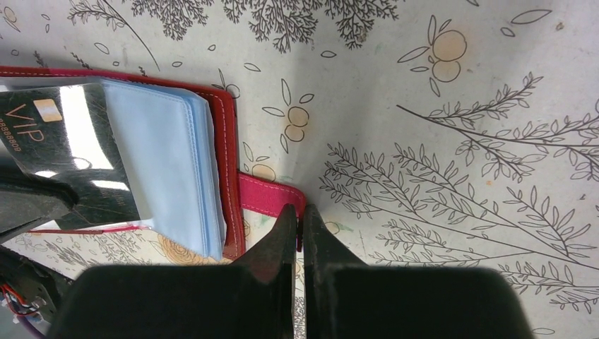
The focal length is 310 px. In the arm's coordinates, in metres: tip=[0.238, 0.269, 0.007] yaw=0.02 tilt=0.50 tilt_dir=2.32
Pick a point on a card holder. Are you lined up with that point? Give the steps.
Card holder: pixel (254, 194)
Where the gripper would land: (303, 206)
Offset right in the picture: about -0.026 m
Offset up in the picture: about 0.003 m
Picture right, in the arm's axes = (cos(yaw), sin(yaw)) = (cos(0.02), sin(0.02)) = (1.000, 0.020)
Picture up, in the arm's axes = (-sin(yaw), cos(yaw)) = (-0.020, 1.000)
Move = offset right * picture right + offset up * picture up = -0.026 * (1.000, 0.020) + 0.003 * (-0.020, 1.000) = (-0.026, 0.002) m
Target = tip + move = (0.238, 0.269) + (-0.026, 0.002) = (0.212, 0.271) m
Length of the move = sqrt((-0.026)^2 + 0.002^2) = 0.026 m
Lined up (within 0.02 m)? 0.026 >= 0.02, so no
